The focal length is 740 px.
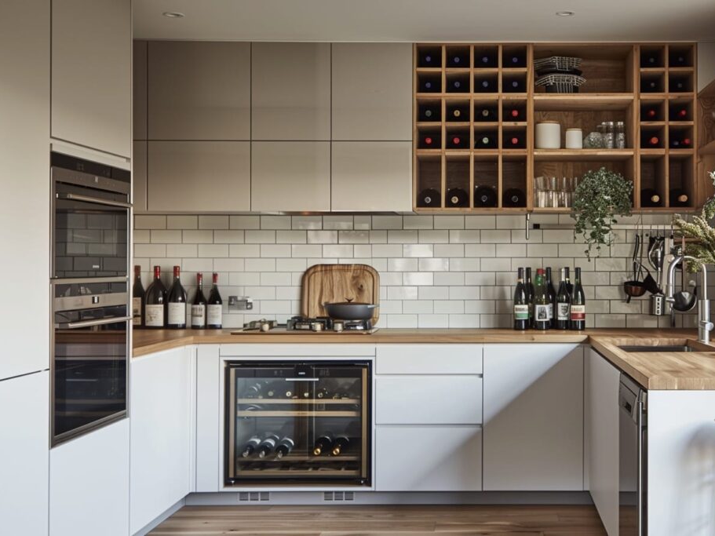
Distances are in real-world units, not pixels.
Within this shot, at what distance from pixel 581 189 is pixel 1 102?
2899mm

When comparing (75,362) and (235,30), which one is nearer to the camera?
(75,362)

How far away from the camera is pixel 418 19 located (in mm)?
3800

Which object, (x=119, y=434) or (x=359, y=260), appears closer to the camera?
(x=119, y=434)

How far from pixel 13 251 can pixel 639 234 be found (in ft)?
11.3

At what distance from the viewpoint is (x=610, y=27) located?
3906 mm

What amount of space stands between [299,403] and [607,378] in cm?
161

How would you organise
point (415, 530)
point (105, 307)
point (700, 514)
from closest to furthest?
point (700, 514) < point (105, 307) < point (415, 530)

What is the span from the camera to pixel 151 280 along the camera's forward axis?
4.56 metres

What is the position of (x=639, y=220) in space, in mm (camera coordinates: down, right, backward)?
(-284, 1674, -4373)

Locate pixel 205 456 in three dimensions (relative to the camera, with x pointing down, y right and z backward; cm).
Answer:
(99, -80, -392)

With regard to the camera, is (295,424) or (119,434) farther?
(295,424)

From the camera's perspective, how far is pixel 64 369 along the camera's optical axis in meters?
2.68

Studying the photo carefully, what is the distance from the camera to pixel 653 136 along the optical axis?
166 inches

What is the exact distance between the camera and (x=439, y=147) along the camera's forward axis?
4.28 meters

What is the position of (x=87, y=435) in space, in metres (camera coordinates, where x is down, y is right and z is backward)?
(0.63, -1.02, -2.82)

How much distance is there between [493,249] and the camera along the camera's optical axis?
177 inches

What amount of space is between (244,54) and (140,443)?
86.1 inches

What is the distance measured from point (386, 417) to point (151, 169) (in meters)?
1.89

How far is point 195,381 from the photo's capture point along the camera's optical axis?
155 inches

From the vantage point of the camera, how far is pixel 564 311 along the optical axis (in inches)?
165

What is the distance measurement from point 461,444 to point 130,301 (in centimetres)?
185

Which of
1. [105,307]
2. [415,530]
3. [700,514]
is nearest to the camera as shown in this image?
[700,514]
